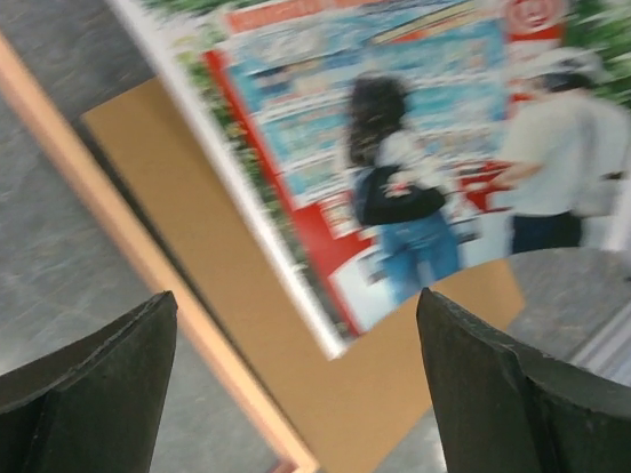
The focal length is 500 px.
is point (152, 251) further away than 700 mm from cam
no
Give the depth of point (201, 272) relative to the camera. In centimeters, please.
39.1 cm
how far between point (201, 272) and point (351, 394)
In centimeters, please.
18.8 cm
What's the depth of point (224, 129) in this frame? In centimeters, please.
34.1 cm
